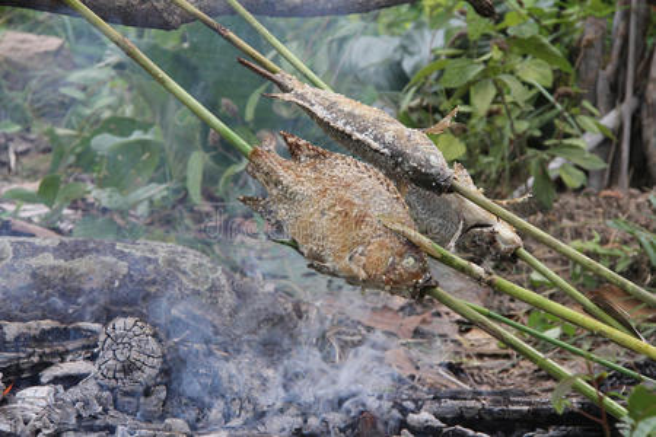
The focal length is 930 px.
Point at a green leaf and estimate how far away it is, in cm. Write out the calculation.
Pixel: (543, 51)
Opposite edges: (515, 37), (570, 66)
Apparent size = sqrt((570 - 515)^2 + (66 - 37)^2) = 62 px
Real size ≈ 8.9 cm
Distance = focal length * real size / apparent size = 930 * 8.9 / 62 = 133.5 cm
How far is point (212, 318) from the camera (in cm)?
100.2
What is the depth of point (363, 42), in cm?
180.2
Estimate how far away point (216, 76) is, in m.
1.40
